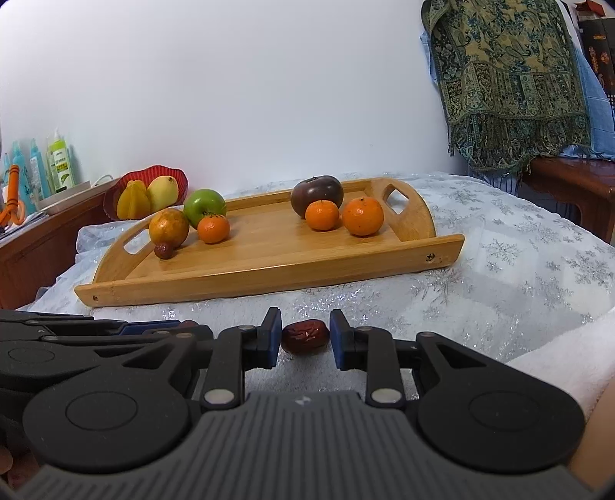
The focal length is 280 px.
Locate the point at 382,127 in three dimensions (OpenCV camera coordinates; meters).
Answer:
(0.211, -0.317, 0.708)

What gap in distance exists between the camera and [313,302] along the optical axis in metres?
0.214

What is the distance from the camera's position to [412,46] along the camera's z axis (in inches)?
24.17

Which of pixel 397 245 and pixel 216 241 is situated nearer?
pixel 397 245

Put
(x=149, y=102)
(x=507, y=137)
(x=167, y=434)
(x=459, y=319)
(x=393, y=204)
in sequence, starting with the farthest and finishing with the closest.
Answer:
1. (x=149, y=102)
2. (x=507, y=137)
3. (x=393, y=204)
4. (x=459, y=319)
5. (x=167, y=434)

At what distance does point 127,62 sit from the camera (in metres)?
0.600

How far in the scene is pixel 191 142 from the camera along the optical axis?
712 mm

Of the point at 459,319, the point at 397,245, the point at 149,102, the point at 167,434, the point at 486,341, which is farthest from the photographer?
the point at 149,102

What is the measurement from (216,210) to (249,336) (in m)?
0.291

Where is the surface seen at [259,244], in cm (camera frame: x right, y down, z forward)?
(-4.8, 0.0, 31.1)

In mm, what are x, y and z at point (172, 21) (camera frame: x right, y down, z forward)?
(-376, -636, 564)

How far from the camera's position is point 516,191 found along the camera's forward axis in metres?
0.587

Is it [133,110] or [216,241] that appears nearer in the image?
[216,241]

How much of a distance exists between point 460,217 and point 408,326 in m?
0.205

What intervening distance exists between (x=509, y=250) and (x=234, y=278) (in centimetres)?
26.0

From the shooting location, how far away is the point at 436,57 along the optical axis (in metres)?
0.591

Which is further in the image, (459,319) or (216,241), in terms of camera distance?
(216,241)

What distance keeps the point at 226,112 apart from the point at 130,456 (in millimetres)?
780

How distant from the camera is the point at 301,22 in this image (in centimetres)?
59.2

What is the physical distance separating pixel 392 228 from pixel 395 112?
1.797 ft

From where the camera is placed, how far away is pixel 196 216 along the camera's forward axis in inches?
14.08

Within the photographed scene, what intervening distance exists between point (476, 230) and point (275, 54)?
0.651m

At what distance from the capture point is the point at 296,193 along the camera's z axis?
0.352 m
